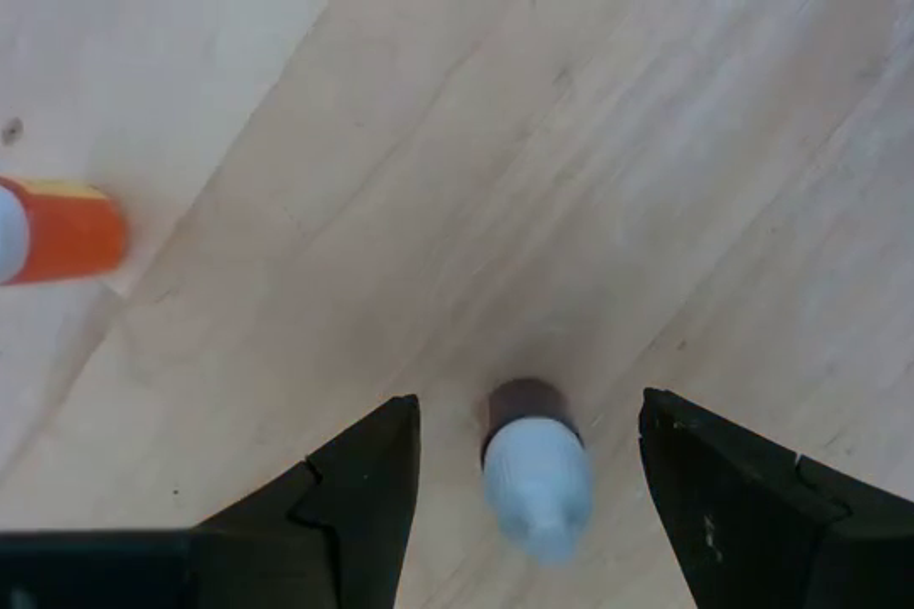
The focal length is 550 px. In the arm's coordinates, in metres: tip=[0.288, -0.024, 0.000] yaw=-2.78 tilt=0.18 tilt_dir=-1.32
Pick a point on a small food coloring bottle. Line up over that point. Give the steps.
Small food coloring bottle: pixel (534, 466)
Where the gripper would land: (525, 406)
Error right in the picture: about -0.002 m
Error up in the picture: about -0.002 m
Picture right, in the arm's axes = (cos(yaw), sin(yaw)) = (cos(-2.78), sin(-2.78)) = (-0.935, -0.354)
Picture up, in the arm's axes = (-sin(yaw), cos(yaw)) = (0.354, -0.935)
Move = error right * picture right + error up * picture up = -0.002 * (-0.935, -0.354) + (-0.002) * (0.354, -0.935) = (0.001, 0.003) m
Target = tip + move = (0.288, -0.024) + (0.001, 0.003) = (0.289, -0.021) m
Distance to move = sqrt(0.001^2 + 0.003^2) = 0.003 m
Lined up already (within 0.02 m)? 0.003 < 0.02, so yes
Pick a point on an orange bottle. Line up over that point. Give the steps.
Orange bottle: pixel (31, 235)
Where the gripper would land: (525, 406)
Error right in the picture: about -0.084 m
Error up in the picture: about 0.035 m
Picture right, in the arm's axes = (cos(yaw), sin(yaw)) = (cos(-2.78), sin(-2.78)) = (-0.935, -0.354)
Picture up, in the arm's axes = (-sin(yaw), cos(yaw)) = (0.354, -0.935)
Move = error right * picture right + error up * picture up = -0.084 * (-0.935, -0.354) + 0.035 * (0.354, -0.935) = (0.091, -0.003) m
Target = tip + move = (0.288, -0.024) + (0.091, -0.003) = (0.379, -0.027) m
Distance to move = sqrt(0.091^2 + (-0.003)^2) = 0.091 m
Lined up already (within 0.02 m)? 0.091 >= 0.02, so no
